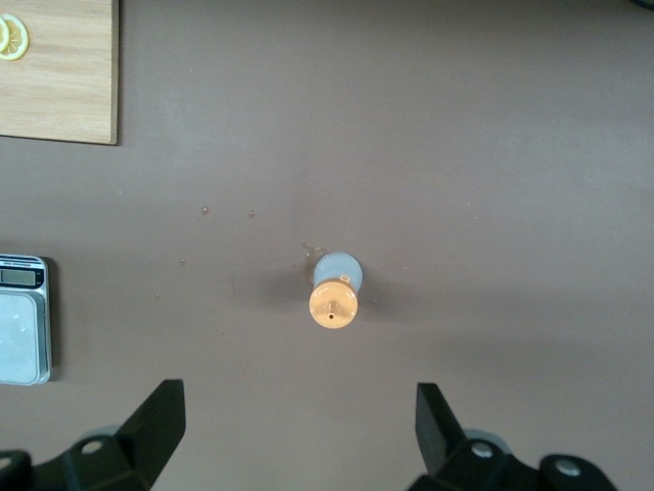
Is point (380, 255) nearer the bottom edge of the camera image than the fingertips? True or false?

False.

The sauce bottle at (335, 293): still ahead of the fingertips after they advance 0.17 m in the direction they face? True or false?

true

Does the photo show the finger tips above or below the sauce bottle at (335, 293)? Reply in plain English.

The finger tips appear below the sauce bottle at (335, 293) in the photo.

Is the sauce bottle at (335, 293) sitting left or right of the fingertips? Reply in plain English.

Should be right.

